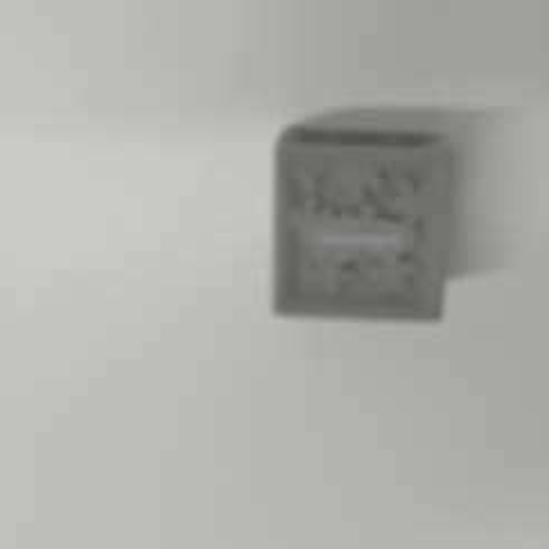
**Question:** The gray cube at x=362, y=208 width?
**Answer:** About 5.3 cm.

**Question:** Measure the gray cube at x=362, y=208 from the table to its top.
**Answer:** About 5.1 cm.

